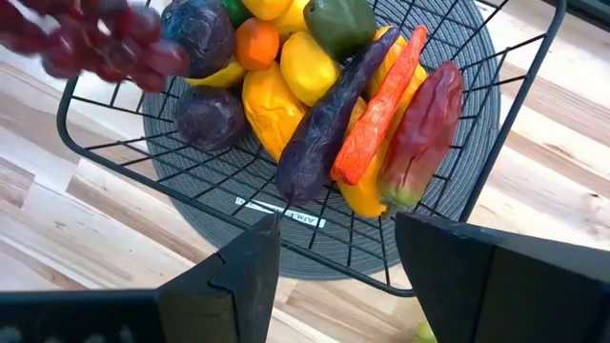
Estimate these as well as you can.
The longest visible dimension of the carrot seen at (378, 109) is 14.8 cm.
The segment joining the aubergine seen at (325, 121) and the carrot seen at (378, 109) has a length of 4.5 cm.
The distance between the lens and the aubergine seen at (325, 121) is 23.9 cm.
